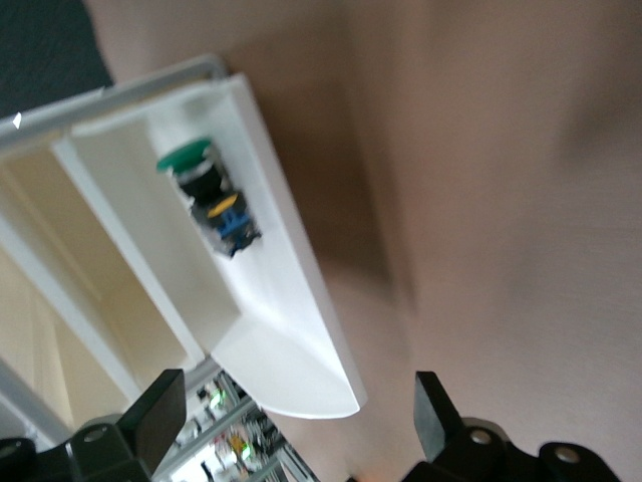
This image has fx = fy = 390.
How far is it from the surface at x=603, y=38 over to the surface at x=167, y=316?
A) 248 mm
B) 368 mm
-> B)
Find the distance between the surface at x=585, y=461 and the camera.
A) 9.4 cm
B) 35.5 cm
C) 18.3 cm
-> A)
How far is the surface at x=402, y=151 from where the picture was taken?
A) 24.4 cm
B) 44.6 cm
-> A)
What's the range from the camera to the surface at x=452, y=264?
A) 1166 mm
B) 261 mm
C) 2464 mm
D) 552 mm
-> B)
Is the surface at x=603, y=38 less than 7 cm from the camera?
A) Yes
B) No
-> B)
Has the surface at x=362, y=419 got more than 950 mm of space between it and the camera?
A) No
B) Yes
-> A)
